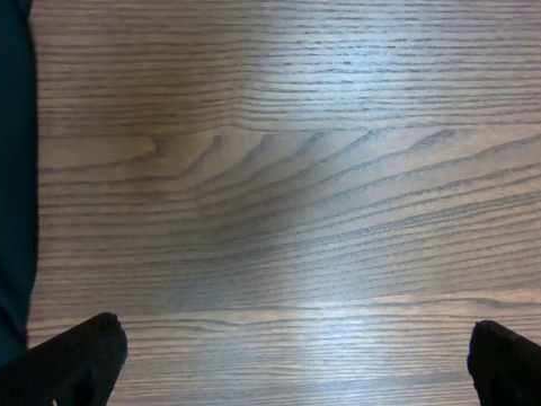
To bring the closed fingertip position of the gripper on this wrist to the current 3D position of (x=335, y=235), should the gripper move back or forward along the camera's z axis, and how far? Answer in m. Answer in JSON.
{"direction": "forward", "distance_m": 0.151}

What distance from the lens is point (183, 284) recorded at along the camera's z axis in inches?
10.08

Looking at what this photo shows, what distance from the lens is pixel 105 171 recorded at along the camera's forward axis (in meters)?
0.233

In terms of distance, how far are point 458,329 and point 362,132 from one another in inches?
6.74

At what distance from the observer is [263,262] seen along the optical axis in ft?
0.826

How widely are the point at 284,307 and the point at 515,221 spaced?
174 mm

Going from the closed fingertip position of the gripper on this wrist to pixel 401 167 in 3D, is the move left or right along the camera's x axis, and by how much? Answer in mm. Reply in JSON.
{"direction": "right", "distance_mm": 79}

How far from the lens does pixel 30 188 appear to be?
0.231m

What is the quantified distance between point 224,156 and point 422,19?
14.2 centimetres

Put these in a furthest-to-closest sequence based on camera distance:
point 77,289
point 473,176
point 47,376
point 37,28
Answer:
point 77,289 → point 473,176 → point 37,28 → point 47,376

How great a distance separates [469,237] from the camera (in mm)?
247

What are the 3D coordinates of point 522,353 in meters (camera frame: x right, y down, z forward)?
(0.052, 0.031, 0.071)

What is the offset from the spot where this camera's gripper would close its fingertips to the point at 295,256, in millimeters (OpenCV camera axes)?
(11, 3, 155)

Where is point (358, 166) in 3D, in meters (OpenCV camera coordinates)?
(0.057, -0.024, 0.233)

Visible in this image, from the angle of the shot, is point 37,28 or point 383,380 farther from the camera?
point 383,380

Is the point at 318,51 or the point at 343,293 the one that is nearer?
the point at 318,51

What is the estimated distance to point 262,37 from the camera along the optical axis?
0.211m

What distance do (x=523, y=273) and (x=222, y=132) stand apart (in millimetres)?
238

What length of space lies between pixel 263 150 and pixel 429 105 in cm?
10.8

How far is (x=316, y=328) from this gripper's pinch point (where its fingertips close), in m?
0.185

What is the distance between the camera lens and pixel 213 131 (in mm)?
226

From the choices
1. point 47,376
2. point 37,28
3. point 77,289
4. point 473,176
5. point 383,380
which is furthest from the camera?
point 383,380

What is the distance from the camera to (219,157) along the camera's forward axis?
23.1 cm

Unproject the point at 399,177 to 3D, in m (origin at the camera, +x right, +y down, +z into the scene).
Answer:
(0.085, -0.017, 0.235)

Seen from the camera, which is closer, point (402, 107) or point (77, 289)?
point (402, 107)

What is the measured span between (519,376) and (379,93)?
0.594 feet

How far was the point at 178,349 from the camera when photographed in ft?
0.891
